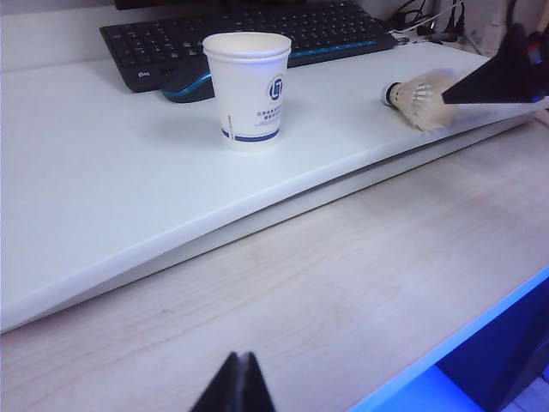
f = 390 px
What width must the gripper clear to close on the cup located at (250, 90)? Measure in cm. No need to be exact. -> Best guess: 6 cm.
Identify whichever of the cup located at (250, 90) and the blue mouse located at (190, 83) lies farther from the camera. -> The blue mouse is further away.
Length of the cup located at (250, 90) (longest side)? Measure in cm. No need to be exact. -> That's around 9 cm.
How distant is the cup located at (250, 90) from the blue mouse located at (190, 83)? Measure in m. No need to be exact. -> My estimate is 0.15 m.
